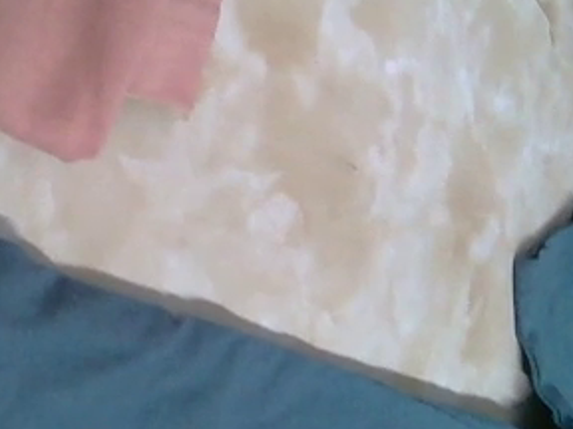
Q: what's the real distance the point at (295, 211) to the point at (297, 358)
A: It comes to 4.5 centimeters.
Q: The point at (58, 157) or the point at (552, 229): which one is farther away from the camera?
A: The point at (552, 229) lies farther out.
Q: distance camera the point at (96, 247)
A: Looks like 18.4 centimeters.
